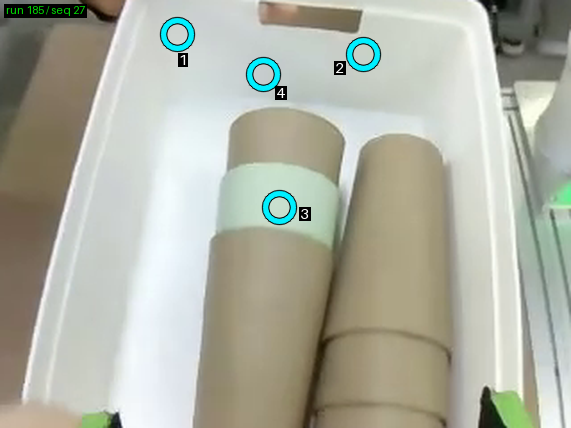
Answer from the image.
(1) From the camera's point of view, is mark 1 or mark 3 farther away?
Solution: That would be mark 1.
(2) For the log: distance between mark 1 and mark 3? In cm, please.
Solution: Roughly 18.8 cm.
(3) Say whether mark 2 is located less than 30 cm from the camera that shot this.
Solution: nope
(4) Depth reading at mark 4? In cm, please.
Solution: Depth: 50.1 cm.
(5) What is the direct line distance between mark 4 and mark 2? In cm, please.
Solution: It's about 8.2 cm.
